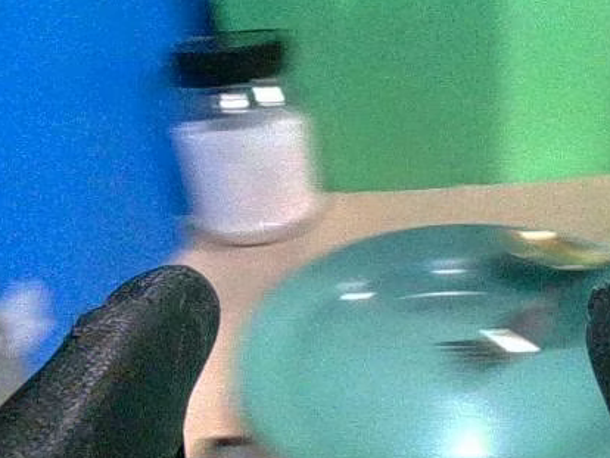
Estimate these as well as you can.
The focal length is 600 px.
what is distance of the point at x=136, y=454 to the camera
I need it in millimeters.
roughly 72 mm
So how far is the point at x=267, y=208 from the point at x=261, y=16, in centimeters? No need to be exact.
roughly 16 cm
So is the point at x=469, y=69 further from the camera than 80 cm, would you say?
no
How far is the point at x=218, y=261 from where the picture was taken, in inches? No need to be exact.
roughly 19 in
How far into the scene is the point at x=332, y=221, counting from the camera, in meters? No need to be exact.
roughly 0.51 m
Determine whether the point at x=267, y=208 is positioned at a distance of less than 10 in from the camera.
no
